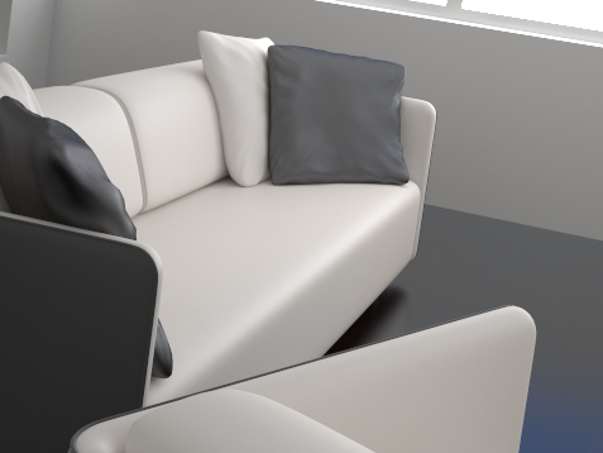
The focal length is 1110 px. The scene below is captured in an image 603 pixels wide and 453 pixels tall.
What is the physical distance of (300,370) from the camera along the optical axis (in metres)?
1.54

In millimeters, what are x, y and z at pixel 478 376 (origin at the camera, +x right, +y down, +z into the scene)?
(278, 232, 1793)

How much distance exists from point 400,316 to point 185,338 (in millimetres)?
1527

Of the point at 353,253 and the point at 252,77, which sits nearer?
the point at 353,253

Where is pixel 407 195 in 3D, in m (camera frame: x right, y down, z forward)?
(0.36, -0.10, 3.86)

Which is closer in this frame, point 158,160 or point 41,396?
point 41,396

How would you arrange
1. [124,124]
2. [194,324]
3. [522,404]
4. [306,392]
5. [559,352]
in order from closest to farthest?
[306,392], [522,404], [194,324], [124,124], [559,352]

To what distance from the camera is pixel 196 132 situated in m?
3.53

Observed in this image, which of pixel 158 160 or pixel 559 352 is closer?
pixel 158 160

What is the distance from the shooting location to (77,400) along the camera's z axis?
81.4 inches

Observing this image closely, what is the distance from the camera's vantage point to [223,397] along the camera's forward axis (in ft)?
4.37

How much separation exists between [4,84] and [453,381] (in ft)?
4.46

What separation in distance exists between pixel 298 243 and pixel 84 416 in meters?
1.11

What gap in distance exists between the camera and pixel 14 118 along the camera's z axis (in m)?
2.28

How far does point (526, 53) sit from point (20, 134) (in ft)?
10.7

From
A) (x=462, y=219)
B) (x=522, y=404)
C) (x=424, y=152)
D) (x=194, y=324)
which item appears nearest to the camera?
(x=522, y=404)

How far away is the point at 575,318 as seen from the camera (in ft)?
13.0

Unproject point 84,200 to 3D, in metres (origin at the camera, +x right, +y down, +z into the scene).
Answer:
(-0.37, -0.05, 2.00)

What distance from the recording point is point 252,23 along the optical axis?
215 inches

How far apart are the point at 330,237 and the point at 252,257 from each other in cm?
33

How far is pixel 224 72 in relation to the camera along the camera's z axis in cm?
368

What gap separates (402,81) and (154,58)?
2047 mm

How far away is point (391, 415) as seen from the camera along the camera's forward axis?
1655 millimetres
